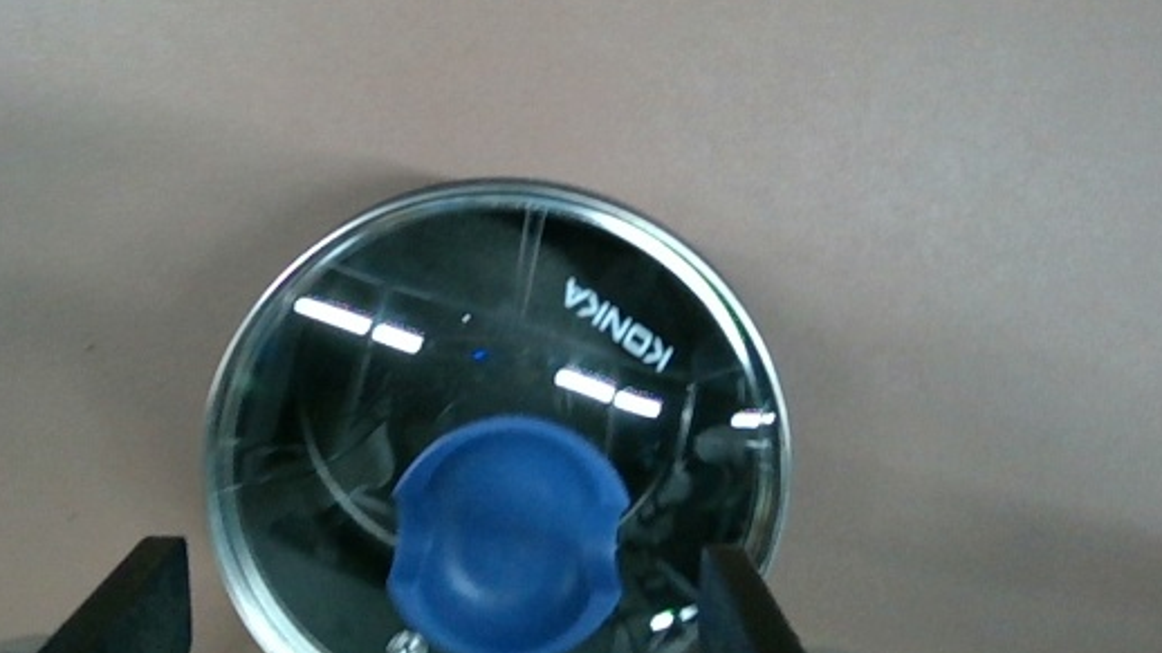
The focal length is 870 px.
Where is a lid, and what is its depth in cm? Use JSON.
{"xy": [526, 306], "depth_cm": 26.7}
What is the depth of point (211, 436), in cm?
25.6
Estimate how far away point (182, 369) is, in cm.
33.2
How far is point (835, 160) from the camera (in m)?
0.33
